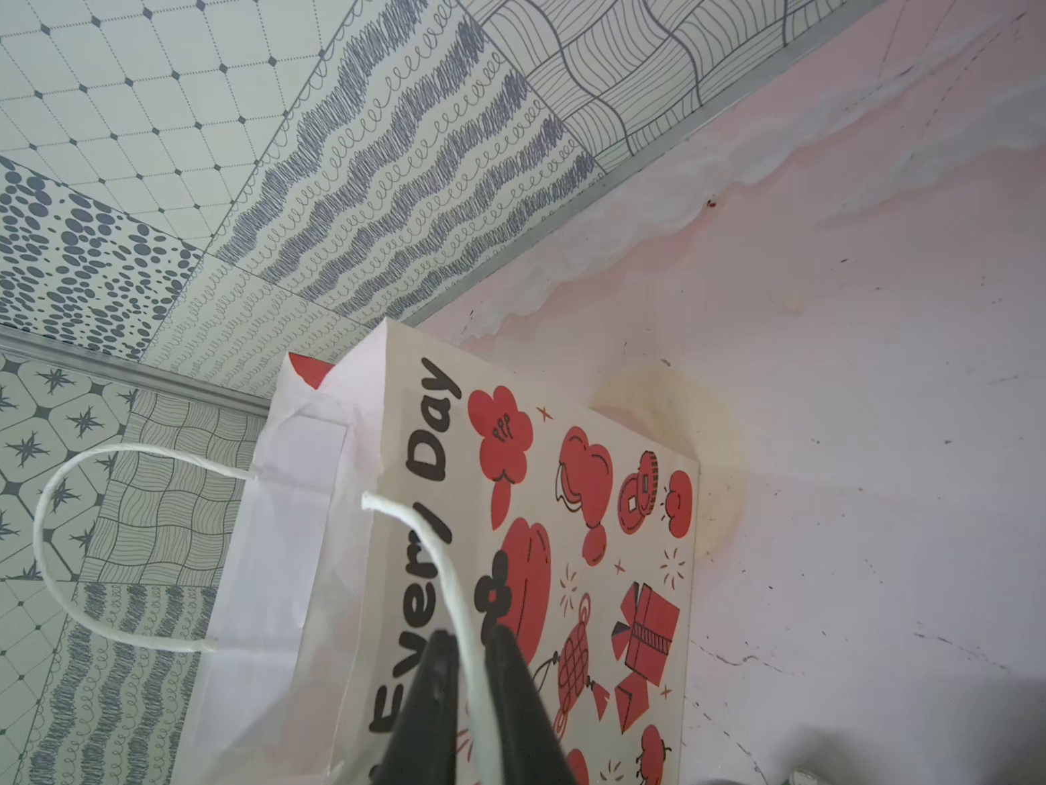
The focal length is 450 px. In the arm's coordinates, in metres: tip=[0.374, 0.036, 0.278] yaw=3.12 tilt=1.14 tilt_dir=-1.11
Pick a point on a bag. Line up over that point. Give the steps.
Bag: at (553, 499)
Going straight down, the gripper lands at: (788, 649)
Offset right in the image ≈ -0.044 m
Offset up in the image ≈ 0.058 m
Image right, in the arm's axes = (cos(yaw), sin(yaw)) = (cos(3.12), sin(3.12)) = (-1.000, 0.022)
Image up, in the arm's axes = (-sin(yaw), cos(yaw)) = (-0.022, -1.000)
Move = offset right × image right + offset up × image up = -0.044 × (-1.000, 0.022) + 0.058 × (-0.022, -1.000) = (0.043, -0.059) m
Goal = tip + move = (0.374, 0.036) + (0.043, -0.059) = (0.417, -0.023) m
Length of the move = √(0.043² + (-0.059)²) = 0.073 m
Lined up before moving (within 0.02 m)? 0.073 ≥ 0.02, so no
